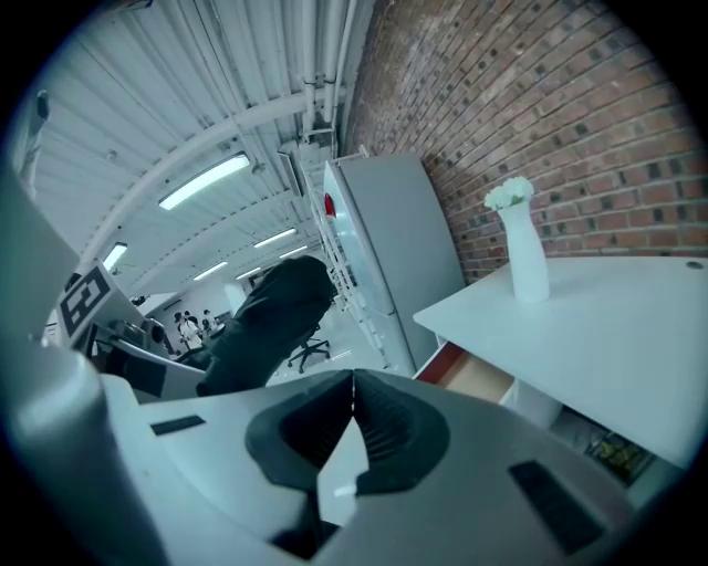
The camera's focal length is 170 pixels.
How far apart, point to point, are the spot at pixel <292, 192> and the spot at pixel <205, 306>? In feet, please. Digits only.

14.7

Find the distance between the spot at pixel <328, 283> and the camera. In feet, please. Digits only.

0.6

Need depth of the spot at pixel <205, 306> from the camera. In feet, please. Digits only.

13.8

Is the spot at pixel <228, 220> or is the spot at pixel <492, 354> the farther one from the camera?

spot at pixel <228, 220>

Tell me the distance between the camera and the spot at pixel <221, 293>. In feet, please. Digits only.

14.1

